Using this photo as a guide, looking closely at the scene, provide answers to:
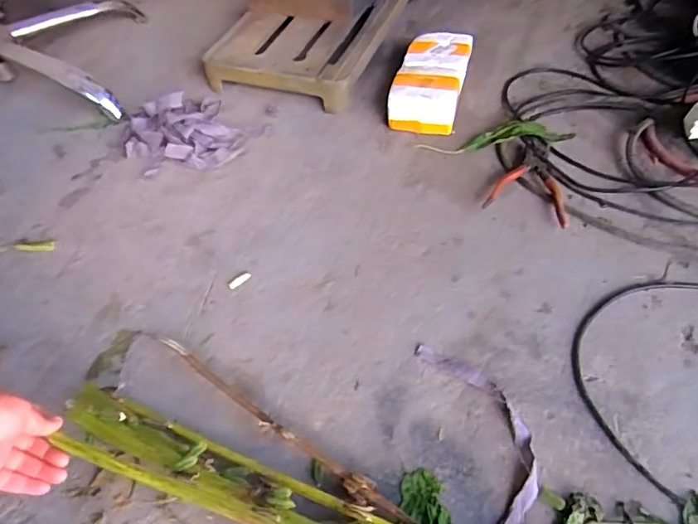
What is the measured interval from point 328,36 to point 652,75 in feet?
2.06

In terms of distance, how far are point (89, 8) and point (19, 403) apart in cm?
106.5

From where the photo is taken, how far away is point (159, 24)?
51.61 inches

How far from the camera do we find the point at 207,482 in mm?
552

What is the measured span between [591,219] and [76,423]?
74.6cm

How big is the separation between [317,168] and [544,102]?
1.465 feet

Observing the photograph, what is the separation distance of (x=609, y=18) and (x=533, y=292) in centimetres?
80.8

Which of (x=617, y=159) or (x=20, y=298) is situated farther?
(x=617, y=159)

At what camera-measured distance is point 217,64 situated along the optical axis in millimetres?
1018

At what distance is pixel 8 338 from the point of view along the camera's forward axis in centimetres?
75.3

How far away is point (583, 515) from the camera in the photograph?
0.56 meters

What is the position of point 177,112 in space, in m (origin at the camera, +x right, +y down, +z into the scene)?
(-0.310, -0.271, 0.988)

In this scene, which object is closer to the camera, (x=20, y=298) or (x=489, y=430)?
(x=489, y=430)

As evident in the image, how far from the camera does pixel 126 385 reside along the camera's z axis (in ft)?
2.25

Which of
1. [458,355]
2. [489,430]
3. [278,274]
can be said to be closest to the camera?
[489,430]

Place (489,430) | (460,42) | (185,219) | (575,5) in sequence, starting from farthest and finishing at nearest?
(575,5), (460,42), (185,219), (489,430)

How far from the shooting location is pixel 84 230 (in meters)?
0.88

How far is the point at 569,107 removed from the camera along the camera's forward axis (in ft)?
3.28

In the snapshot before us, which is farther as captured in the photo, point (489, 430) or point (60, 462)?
point (489, 430)

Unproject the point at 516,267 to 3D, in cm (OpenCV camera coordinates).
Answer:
(23.7, 0.8, 77.5)

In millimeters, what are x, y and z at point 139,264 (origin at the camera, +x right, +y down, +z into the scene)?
(-313, 4, 816)

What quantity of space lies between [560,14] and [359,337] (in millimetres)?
963

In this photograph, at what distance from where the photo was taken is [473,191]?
89.0 cm
